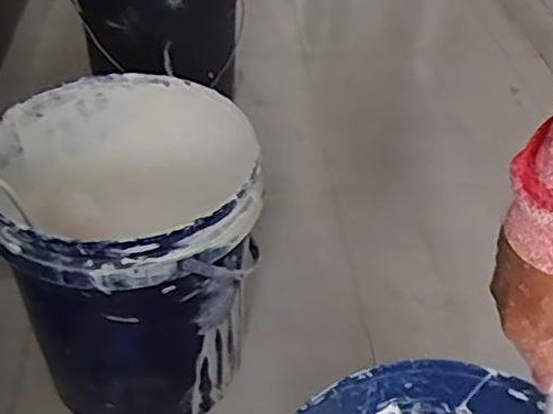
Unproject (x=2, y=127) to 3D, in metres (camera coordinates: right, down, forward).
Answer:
(-0.309, -0.090, 0.803)

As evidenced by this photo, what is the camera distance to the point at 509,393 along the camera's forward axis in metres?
0.57

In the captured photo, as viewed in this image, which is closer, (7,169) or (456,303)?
(7,169)

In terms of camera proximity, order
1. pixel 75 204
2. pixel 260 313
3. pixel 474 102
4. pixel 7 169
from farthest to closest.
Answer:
pixel 474 102 > pixel 260 313 > pixel 75 204 > pixel 7 169

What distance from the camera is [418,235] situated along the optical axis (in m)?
1.24

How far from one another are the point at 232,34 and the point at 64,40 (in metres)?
0.56

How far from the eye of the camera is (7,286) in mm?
1069

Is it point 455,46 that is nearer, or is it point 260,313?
point 260,313

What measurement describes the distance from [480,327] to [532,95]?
105.2cm

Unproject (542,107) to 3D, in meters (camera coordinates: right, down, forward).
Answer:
(0.725, -0.272, 1.891)

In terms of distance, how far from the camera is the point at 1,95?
4.876 ft

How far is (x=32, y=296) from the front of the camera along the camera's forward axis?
763 mm

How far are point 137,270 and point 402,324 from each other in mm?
536

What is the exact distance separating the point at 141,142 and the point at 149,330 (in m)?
0.28

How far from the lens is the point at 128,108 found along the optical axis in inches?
36.03

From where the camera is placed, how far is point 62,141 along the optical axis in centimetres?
88.4

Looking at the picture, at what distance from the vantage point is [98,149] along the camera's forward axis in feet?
3.00

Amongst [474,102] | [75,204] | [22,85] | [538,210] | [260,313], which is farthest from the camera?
[474,102]

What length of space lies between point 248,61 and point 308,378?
0.84 meters

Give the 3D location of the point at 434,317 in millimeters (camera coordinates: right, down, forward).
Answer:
(250, 175, 1098)

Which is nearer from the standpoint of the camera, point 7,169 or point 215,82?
point 7,169

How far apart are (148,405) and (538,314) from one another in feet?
1.96

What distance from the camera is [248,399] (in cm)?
95.8
